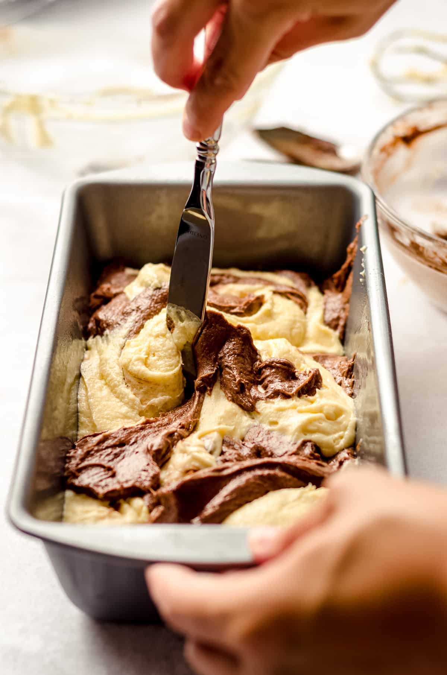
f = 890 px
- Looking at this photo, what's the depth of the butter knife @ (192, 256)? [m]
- 0.376 m
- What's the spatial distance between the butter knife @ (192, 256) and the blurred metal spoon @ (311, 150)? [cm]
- 17.6 cm
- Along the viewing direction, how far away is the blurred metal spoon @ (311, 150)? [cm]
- 52.1 cm
